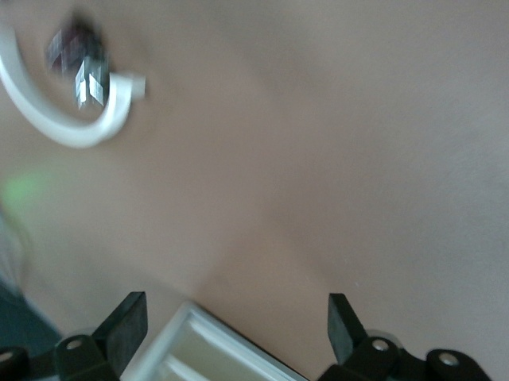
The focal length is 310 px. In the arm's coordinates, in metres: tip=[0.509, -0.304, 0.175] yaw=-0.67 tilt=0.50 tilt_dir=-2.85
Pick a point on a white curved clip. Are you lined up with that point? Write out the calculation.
White curved clip: at (69, 131)
Spot straight below the gripper: (297, 174)
Offset right in the picture ≈ -0.269 m
Offset up in the picture ≈ 0.032 m
Picture right, in the arm's axes = (cos(yaw), sin(yaw)) = (cos(-0.67), sin(-0.67)) = (0.784, -0.621)
Picture up, in the arm's axes = (-sin(yaw), cos(yaw)) = (0.621, 0.784)
Move = offset right · picture right + offset up · picture up = -0.269 · (0.784, -0.621) + 0.032 · (0.621, 0.784) = (-0.191, 0.192) m
New position = tip + move = (0.509, -0.304) + (-0.191, 0.192) = (0.318, -0.112) m
Length of the move = √((-0.191)² + 0.192²) = 0.271 m
Lined up (within 0.02 m)? 0.271 ≥ 0.02, so no
